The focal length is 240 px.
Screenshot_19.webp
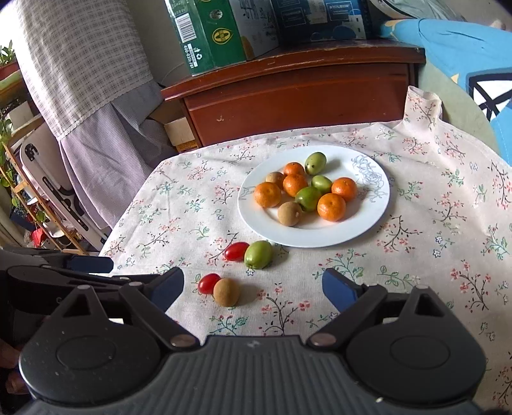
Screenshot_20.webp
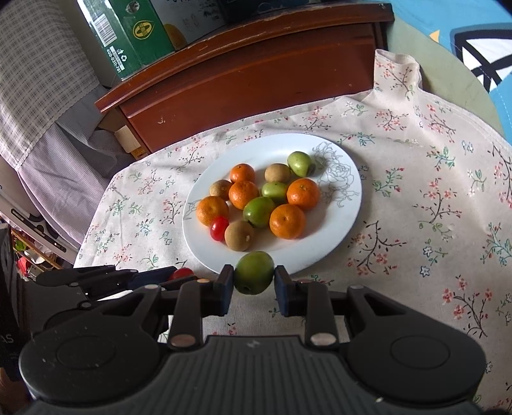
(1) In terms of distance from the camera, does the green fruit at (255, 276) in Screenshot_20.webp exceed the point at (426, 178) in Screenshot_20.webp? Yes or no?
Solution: No
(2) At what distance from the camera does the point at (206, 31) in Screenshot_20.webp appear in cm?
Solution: 34.9 centimeters
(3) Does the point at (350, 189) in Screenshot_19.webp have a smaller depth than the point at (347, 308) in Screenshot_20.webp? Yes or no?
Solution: No
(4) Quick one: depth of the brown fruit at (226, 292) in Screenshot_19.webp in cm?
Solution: 22.0 centimeters
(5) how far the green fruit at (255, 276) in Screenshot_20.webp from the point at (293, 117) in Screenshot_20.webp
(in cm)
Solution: 29.8 centimeters
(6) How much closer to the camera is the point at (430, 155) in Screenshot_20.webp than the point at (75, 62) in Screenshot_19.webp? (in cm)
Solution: 16.9 centimeters
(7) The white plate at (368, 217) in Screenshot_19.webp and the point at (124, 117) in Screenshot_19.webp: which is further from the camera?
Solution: The point at (124, 117) in Screenshot_19.webp
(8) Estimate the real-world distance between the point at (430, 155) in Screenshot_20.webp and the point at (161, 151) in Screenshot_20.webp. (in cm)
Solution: 43.2 centimeters
